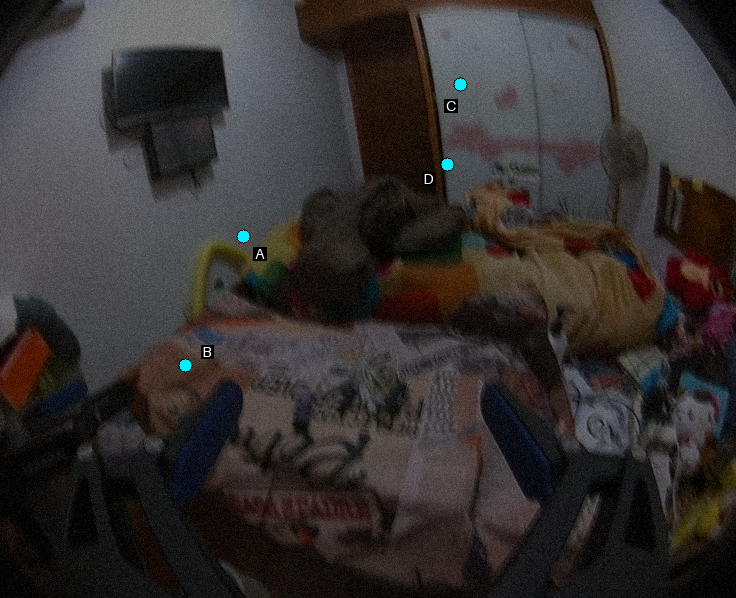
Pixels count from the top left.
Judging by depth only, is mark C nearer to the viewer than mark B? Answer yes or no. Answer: No
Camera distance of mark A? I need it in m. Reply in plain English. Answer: Along the camera's viewing axis, mark A is 1.63 m out.
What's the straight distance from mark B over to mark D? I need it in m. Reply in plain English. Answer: The distance separating mark B and mark D is roughly 2.13 m.
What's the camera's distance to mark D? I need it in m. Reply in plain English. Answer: From the lens, mark D is about 1.92 m away.
